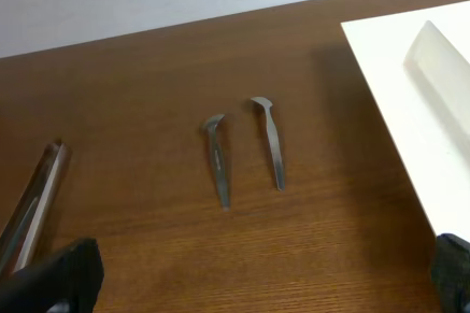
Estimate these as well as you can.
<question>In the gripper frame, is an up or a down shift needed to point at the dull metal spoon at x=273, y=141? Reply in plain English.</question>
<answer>In gripper coordinates, pointing straight at the dull metal spoon at x=273, y=141 requires the gripper to move down.</answer>
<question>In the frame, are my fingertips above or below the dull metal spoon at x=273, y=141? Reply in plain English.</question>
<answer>The fingertips appear below the dull metal spoon at x=273, y=141 in the frame.</answer>
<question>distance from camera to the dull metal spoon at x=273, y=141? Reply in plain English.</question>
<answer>The photo places the dull metal spoon at x=273, y=141 at a depth of 13.3 inches.</answer>
